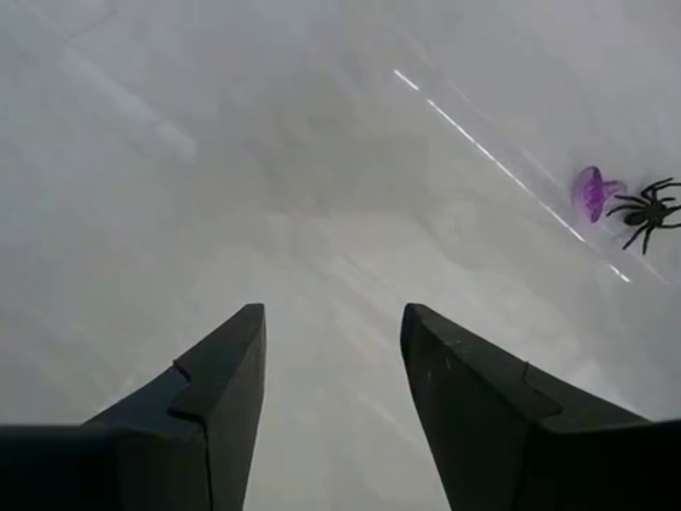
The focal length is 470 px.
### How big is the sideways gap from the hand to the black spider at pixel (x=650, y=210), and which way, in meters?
0.143 m right.

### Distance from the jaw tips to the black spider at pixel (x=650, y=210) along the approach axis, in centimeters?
Around 10.1 cm.

